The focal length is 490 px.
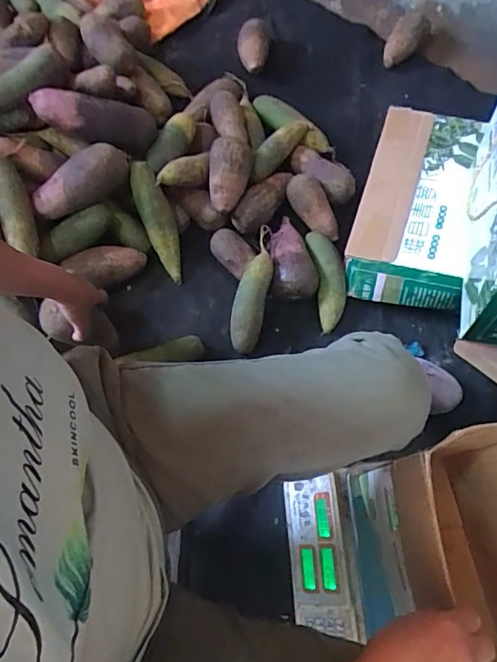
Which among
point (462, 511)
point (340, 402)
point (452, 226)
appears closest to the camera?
point (340, 402)

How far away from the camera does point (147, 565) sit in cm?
39.5

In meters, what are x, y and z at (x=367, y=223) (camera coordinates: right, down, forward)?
(0.217, -0.195, 0.901)

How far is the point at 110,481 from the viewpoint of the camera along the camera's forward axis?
38.3 cm

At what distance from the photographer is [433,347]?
0.903 m

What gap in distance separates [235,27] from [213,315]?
25.33 inches

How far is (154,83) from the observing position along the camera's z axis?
3.171 ft

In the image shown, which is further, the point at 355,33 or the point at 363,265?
the point at 355,33

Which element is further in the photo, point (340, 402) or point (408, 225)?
point (408, 225)

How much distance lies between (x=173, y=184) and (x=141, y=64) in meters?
0.290

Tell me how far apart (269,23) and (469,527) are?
107.2cm

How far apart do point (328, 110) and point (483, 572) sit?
0.893 meters

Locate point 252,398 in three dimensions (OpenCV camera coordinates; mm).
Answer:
(4, 61, 449)

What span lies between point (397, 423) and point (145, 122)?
2.250 ft

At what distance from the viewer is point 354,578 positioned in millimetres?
727

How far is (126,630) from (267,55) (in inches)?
41.43

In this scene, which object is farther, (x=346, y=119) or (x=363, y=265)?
(x=346, y=119)

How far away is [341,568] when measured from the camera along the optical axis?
727 millimetres

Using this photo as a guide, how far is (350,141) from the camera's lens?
3.354 feet

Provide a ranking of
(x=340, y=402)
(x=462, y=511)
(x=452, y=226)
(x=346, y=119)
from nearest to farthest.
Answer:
(x=340, y=402) → (x=462, y=511) → (x=452, y=226) → (x=346, y=119)

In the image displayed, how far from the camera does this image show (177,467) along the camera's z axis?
1.502ft

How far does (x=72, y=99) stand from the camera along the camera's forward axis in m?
0.780

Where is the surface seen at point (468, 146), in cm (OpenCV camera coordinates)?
(41.1, -34.6, 92.3)
